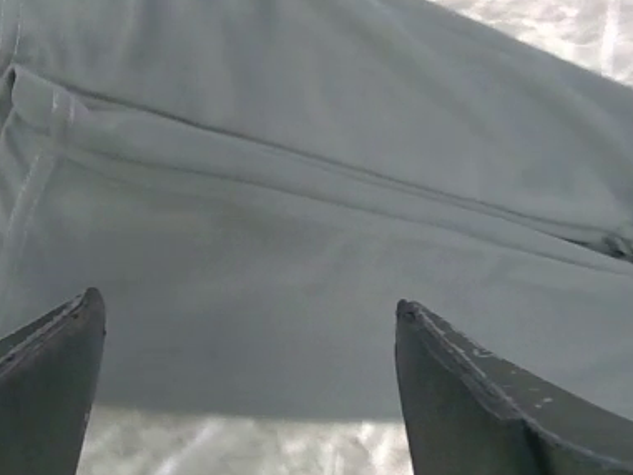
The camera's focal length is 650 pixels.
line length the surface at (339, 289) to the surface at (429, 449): 20 centimeters
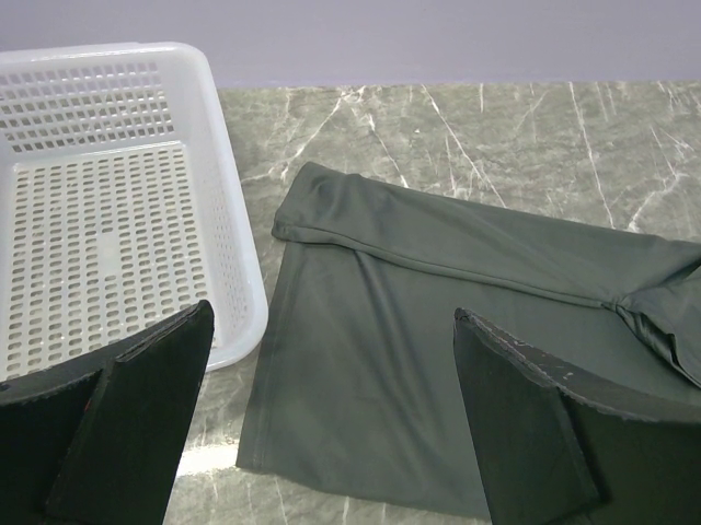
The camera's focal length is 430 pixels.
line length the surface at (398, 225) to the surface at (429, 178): 9 centimeters
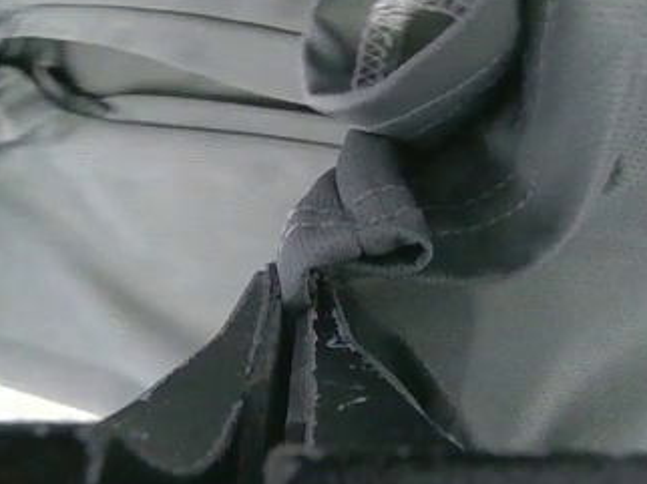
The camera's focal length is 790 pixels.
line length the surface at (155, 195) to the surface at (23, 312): 7 centimeters
